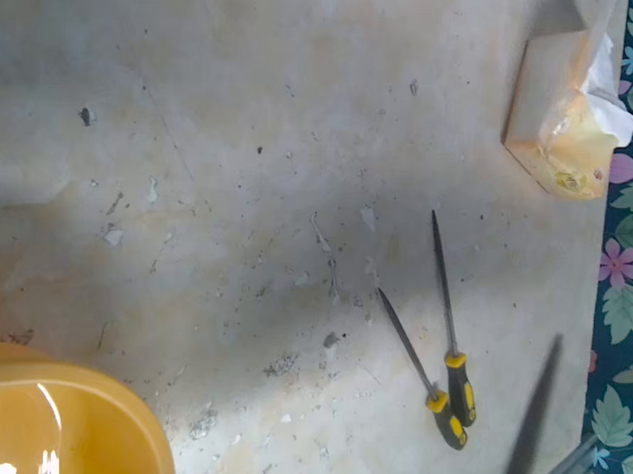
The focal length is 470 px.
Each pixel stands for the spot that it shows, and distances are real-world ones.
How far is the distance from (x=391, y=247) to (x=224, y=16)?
0.174 metres

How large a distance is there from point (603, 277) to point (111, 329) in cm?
66.8

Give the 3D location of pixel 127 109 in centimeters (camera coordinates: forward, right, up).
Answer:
(19.7, -8.0, 5.0)

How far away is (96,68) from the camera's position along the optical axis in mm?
188

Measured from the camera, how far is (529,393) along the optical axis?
0.510m

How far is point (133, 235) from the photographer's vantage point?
0.204 meters

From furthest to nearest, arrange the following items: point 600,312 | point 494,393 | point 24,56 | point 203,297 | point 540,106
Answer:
1. point 600,312
2. point 494,393
3. point 540,106
4. point 203,297
5. point 24,56

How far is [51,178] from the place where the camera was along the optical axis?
180 mm

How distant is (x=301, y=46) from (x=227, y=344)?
0.154 m

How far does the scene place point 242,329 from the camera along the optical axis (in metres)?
0.248

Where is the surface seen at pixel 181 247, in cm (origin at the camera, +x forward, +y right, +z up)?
(22.0, -6.4, -0.5)

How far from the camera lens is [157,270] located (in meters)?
0.213

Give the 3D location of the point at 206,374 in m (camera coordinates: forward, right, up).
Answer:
(0.235, -0.055, -0.065)

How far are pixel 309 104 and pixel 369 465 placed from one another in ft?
0.767

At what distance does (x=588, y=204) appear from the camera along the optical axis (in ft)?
1.878

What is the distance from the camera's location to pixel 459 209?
37.9 centimetres

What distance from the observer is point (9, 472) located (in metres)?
0.179

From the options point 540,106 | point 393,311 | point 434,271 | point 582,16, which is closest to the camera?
point 393,311

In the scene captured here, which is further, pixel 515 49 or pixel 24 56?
pixel 515 49

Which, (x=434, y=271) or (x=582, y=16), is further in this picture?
(x=582, y=16)

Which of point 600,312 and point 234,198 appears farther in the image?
point 600,312

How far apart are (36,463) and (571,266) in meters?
0.554

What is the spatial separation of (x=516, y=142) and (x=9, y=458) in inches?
15.67
